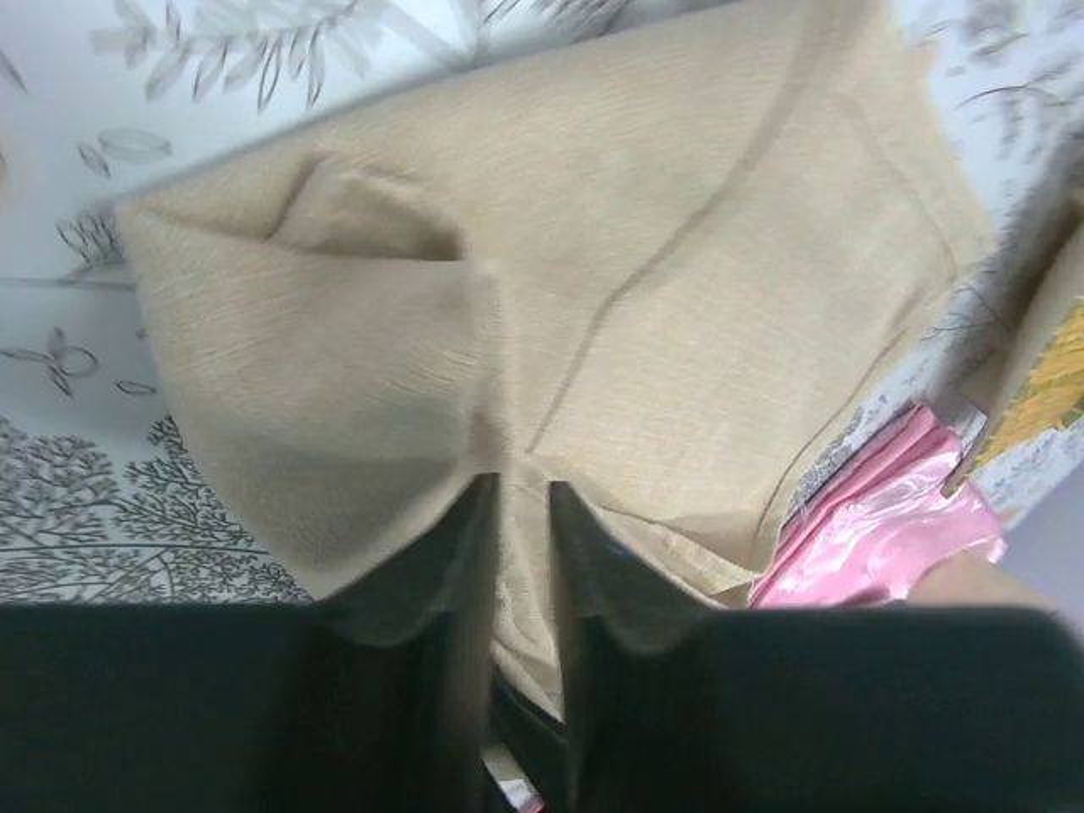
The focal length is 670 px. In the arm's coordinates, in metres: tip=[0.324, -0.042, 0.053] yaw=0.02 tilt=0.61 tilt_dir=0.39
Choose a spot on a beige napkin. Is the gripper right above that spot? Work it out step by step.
Beige napkin: at (622, 266)
Where the gripper would land: (476, 441)
Error right in the image: about 0.049 m
Error up in the image: about 0.031 m
Image right, in the arm's axes = (cos(yaw), sin(yaw)) = (cos(0.02), sin(0.02)) = (1.000, 0.020)
Image up, in the arm's axes = (-sin(yaw), cos(yaw)) = (-0.020, 1.000)
Move = error right * image right + error up * image up = 0.049 * (1.000, 0.020) + 0.031 * (-0.020, 1.000) = (0.048, 0.032) m
New position = tip + move = (0.324, -0.042) + (0.048, 0.032) = (0.372, -0.010) m
Length of the move = sqrt(0.048^2 + 0.032^2) = 0.058 m
Lined up (within 0.02 m)? 0.058 >= 0.02, so no
